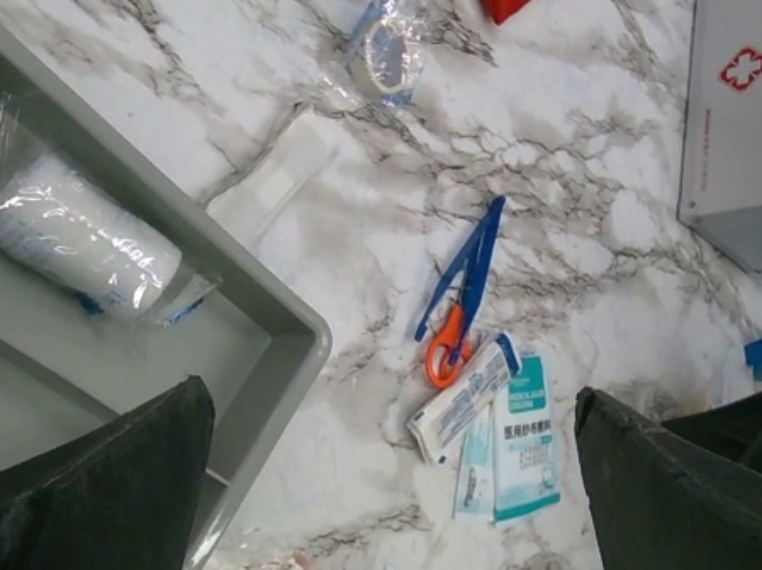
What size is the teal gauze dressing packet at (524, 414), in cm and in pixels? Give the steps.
Actual size ~ 9.2 cm
Endpoints: (523, 357), (527, 514)
Apparent size = sqrt((527 - 523)**2 + (514 - 357)**2) = 157 px
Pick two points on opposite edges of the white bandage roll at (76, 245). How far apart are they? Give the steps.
Actual size ~ 3.0 cm
Endpoints: (52, 278), (110, 201)
Apparent size = sqrt((110 - 52)**2 + (278 - 201)**2) = 96 px
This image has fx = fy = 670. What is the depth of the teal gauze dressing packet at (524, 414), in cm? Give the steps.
Depth = focal length * actual size / apparent size = 670 * 9.2 / 157 = 39.3 cm
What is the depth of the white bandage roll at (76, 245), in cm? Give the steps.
Depth = focal length * actual size / apparent size = 670 * 3.0 / 96 = 20.9 cm
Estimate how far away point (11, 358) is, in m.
0.214
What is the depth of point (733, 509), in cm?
8.0
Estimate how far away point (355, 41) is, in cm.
31.1
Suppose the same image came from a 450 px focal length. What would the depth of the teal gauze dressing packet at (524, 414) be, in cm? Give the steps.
Depth = focal length * actual size / apparent size = 450 * 9.2 / 157 = 26.4 cm
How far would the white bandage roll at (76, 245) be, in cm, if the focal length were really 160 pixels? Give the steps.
Depth = focal length * actual size / apparent size = 160 * 3.0 / 96 = 5.0 cm
